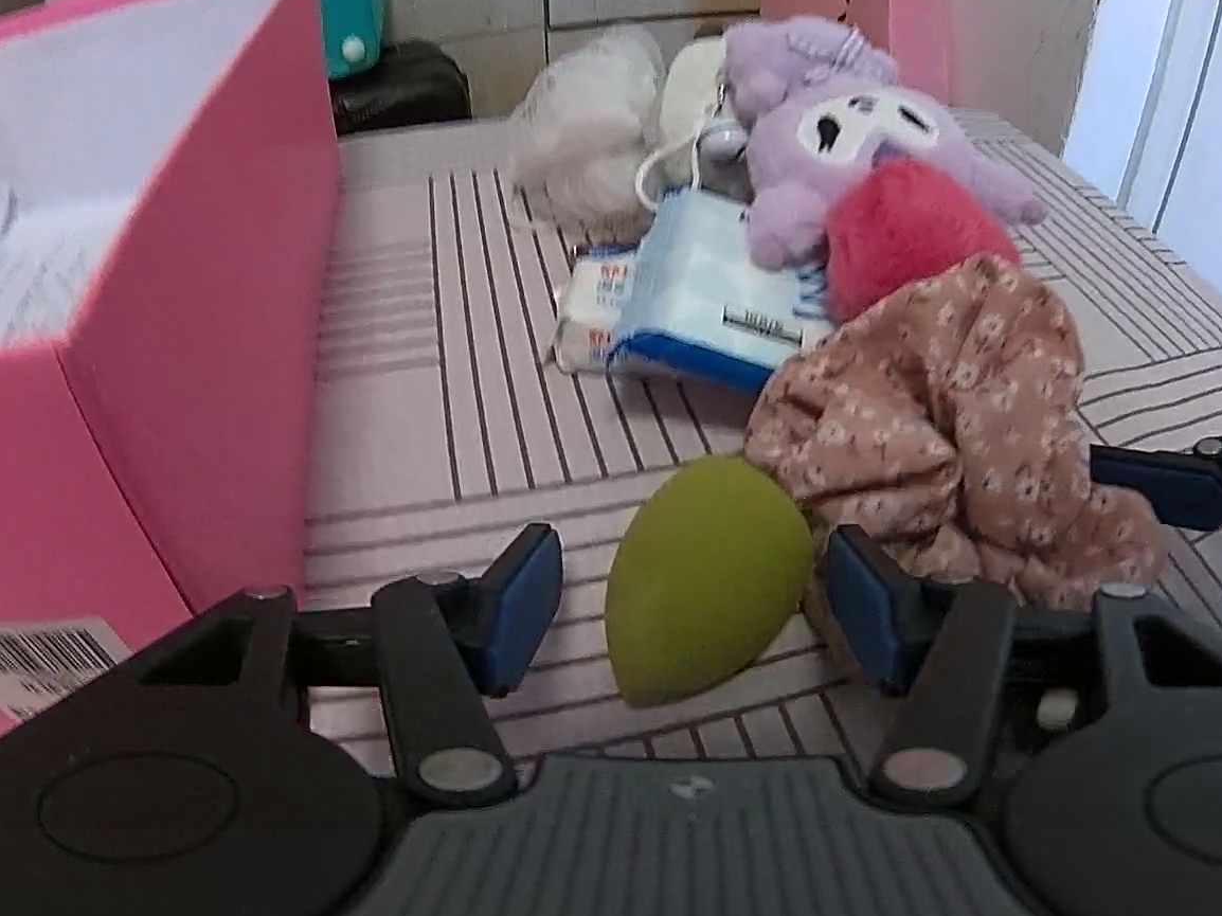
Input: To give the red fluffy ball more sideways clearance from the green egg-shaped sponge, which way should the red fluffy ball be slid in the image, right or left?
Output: Right.
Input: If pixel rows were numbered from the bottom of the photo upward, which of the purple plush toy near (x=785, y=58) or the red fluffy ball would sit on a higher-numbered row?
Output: The purple plush toy.
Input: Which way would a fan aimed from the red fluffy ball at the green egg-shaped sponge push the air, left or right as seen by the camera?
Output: Left.
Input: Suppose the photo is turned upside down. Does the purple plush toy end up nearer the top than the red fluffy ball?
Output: No.
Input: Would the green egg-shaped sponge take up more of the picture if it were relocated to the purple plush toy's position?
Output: No.
